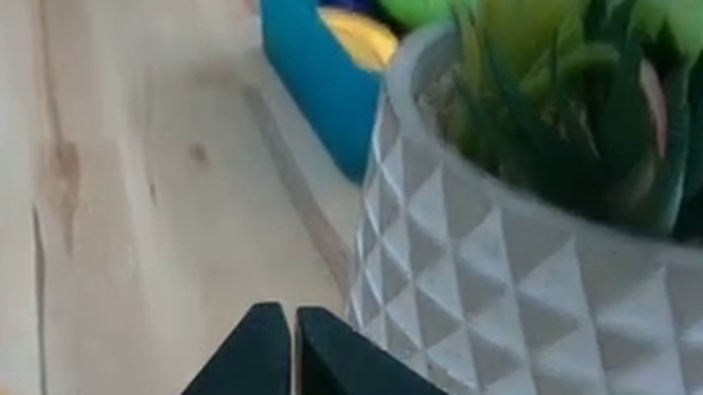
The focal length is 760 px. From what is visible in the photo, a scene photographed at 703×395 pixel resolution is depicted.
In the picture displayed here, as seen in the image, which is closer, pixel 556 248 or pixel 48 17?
pixel 556 248

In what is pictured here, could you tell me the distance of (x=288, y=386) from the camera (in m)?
0.081

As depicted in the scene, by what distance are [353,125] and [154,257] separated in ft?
0.372

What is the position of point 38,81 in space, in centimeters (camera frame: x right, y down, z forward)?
(-18.5, -6.9, 43.3)

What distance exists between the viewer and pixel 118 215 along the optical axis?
0.343m

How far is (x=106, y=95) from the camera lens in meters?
0.430

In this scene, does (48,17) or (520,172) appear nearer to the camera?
(520,172)

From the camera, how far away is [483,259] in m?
0.183

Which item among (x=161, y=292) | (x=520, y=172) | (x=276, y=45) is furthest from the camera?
(x=276, y=45)

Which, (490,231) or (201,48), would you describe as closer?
(490,231)

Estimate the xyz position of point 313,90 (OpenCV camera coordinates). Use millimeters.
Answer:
(-22, -57, 415)

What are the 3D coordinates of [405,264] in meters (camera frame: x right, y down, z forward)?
(0.013, 0.018, 0.204)

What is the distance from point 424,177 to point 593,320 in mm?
49

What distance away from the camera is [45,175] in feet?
1.174

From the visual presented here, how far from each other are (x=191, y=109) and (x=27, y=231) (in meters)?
0.135

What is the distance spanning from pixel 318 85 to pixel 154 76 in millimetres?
115

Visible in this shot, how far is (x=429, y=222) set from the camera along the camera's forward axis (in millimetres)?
193

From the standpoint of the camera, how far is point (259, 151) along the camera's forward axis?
401mm

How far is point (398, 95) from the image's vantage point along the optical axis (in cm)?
20.9

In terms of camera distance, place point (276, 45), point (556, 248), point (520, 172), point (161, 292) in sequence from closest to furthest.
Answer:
point (556, 248) < point (520, 172) < point (161, 292) < point (276, 45)

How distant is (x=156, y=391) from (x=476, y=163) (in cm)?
14.3

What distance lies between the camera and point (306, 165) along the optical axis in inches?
15.62

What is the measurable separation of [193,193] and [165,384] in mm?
118
